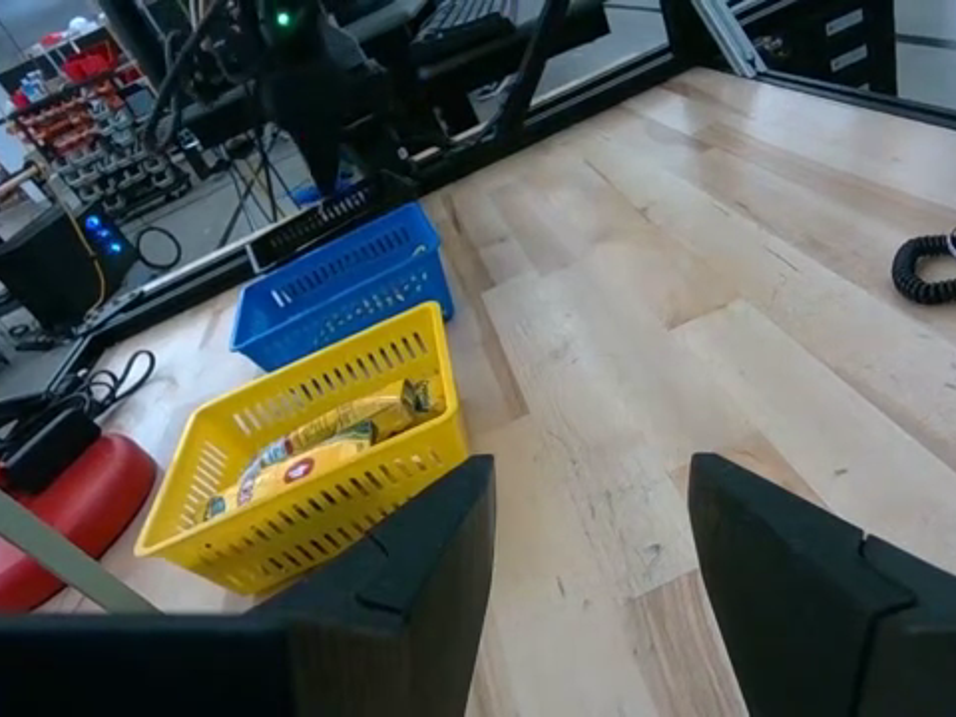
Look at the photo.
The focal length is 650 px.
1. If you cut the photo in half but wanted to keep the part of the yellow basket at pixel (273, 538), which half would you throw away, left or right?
Right.
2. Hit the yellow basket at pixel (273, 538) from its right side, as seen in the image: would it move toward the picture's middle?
No.
